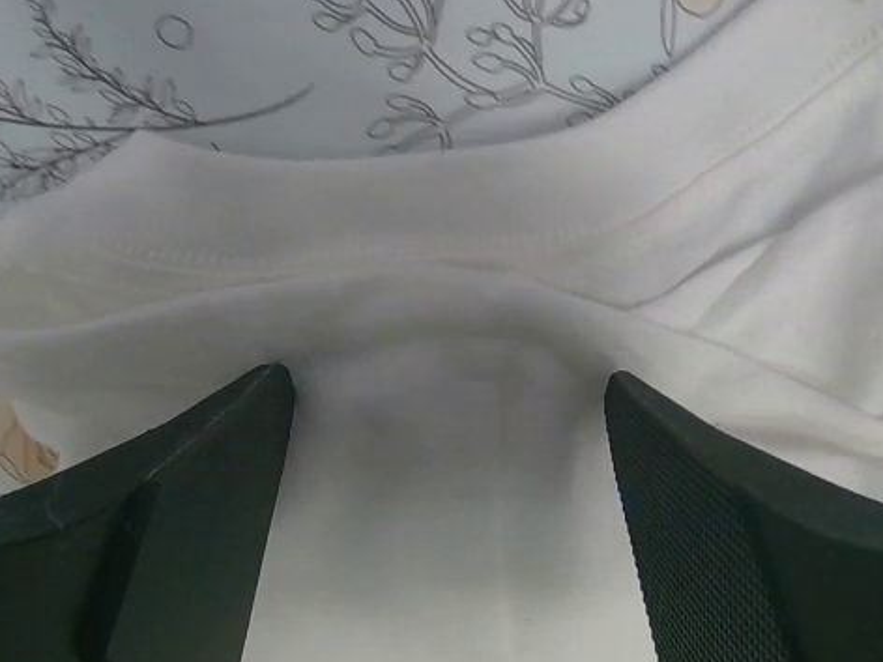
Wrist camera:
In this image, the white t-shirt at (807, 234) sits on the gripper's right.
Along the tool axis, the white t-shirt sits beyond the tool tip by 1.1 in.
